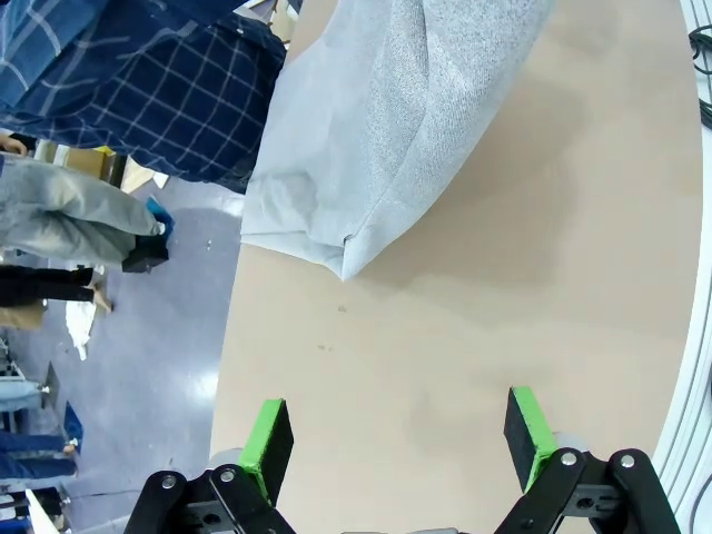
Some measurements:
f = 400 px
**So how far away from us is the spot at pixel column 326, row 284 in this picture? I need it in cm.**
50.2

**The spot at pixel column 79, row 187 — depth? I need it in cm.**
152.9

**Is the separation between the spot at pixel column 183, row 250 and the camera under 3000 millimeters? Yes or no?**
yes

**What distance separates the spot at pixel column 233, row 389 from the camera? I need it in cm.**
55.9

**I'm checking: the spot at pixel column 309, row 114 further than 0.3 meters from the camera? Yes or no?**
yes

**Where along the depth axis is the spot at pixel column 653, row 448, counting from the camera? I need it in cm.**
31.4

